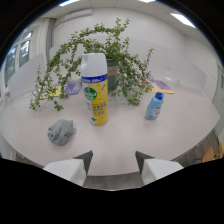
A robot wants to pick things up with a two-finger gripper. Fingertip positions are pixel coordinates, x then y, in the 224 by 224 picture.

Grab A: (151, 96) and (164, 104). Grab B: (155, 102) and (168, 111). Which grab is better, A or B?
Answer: A

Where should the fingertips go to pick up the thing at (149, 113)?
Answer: [[149, 94], [165, 107]]

